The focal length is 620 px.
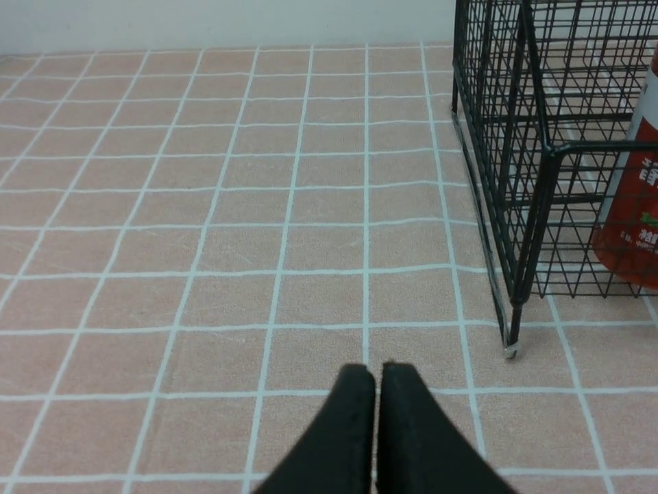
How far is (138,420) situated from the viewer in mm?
280

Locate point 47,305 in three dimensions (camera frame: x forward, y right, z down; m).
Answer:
(0.338, -0.148, 0.031)

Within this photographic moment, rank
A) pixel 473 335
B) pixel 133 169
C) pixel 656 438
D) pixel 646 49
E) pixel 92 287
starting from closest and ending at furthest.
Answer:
pixel 656 438 < pixel 473 335 < pixel 92 287 < pixel 133 169 < pixel 646 49

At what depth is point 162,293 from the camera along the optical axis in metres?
0.340

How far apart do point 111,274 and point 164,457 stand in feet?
0.412

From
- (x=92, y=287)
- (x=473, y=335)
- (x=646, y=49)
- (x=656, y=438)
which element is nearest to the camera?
(x=656, y=438)

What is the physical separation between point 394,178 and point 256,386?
7.11 inches

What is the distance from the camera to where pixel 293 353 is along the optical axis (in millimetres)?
303

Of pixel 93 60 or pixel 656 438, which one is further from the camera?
pixel 93 60

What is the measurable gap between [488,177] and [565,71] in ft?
0.612

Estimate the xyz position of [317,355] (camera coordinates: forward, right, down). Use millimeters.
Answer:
(302, -5, 53)

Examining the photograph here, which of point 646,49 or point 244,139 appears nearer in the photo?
point 244,139

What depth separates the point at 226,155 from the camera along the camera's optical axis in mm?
442

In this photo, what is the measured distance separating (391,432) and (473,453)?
0.014 meters

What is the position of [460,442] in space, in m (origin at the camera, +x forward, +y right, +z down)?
(0.085, 0.018, 0.027)

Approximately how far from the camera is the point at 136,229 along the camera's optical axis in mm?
383

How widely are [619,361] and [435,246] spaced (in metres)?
0.116

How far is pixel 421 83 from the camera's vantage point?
1.668 ft

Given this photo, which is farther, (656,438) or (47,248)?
(47,248)

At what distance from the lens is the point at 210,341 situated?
0.312 meters

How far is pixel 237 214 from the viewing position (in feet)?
1.276

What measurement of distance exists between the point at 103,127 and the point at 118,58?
0.404ft

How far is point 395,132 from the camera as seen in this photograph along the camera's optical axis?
0.453 metres
